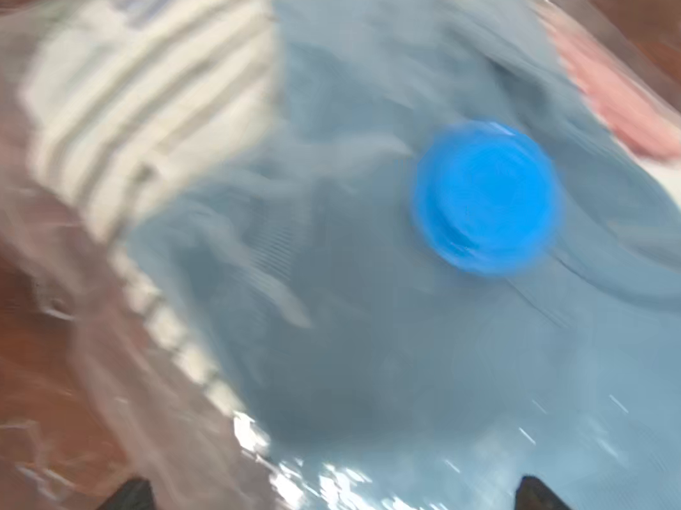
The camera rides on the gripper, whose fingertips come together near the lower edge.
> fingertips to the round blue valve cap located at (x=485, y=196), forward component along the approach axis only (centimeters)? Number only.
8.2
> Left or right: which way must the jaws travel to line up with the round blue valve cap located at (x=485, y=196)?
right
